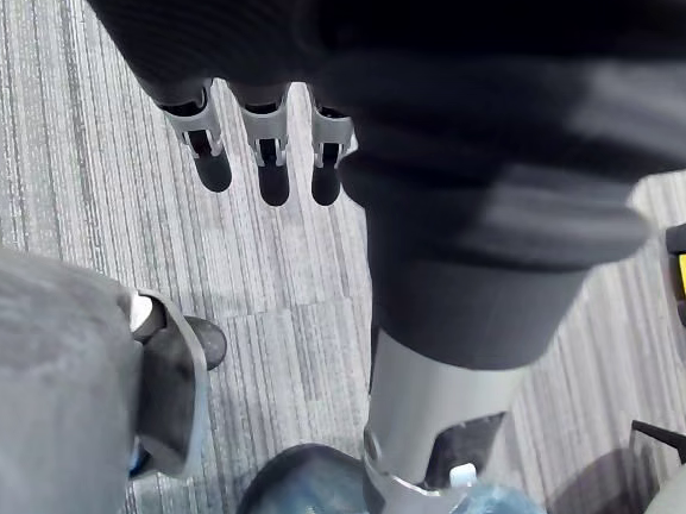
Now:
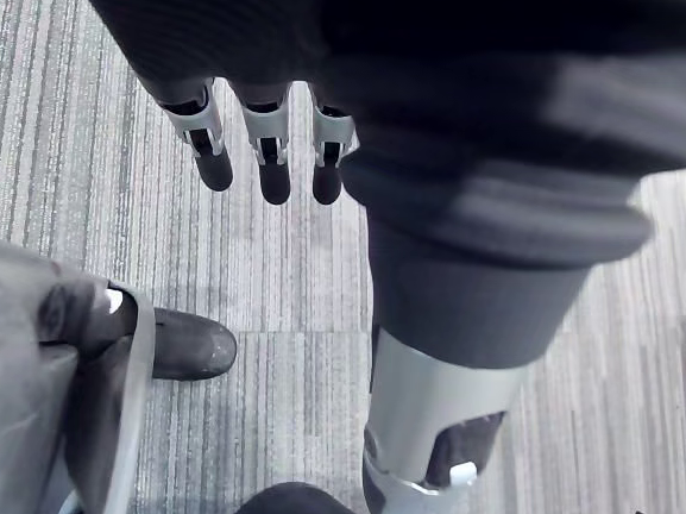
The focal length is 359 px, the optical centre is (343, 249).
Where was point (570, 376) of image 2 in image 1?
hidden
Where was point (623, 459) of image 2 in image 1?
[613, 374]
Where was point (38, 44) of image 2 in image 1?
out of view
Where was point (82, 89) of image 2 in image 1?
[24, 109]
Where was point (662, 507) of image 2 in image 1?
[658, 412]
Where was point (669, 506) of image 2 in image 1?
[665, 410]
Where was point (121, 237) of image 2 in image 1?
[96, 247]
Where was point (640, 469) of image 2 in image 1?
[631, 380]
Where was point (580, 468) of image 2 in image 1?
[573, 388]
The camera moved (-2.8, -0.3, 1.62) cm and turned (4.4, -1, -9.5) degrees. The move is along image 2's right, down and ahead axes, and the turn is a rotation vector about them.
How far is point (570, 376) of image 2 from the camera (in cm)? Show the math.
In image 1: hidden, so can't triangulate
Estimated depth ≈ 66.4 cm
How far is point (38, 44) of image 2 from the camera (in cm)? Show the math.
In image 1: out of view, so can't triangulate
Estimated depth ≈ 36.4 cm
